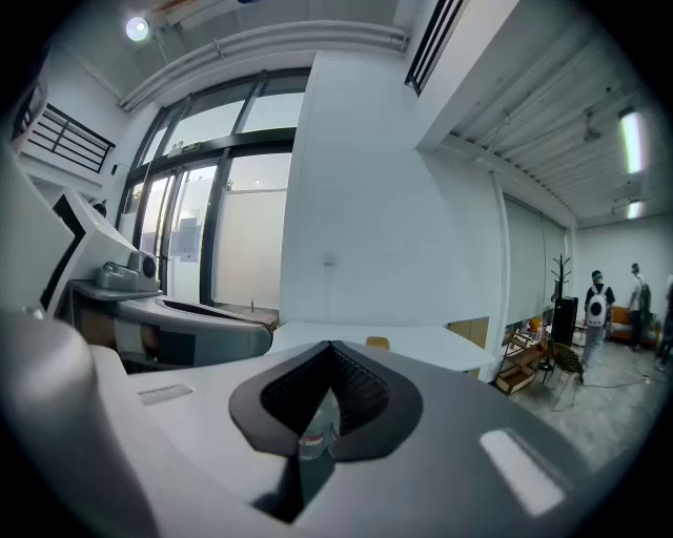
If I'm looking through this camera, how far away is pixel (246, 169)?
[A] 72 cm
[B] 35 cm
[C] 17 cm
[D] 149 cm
[D] 149 cm
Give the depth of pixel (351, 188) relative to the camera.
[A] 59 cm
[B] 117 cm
[B] 117 cm
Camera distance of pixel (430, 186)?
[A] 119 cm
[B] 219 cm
[A] 119 cm
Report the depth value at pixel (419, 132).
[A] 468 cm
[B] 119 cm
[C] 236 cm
[B] 119 cm
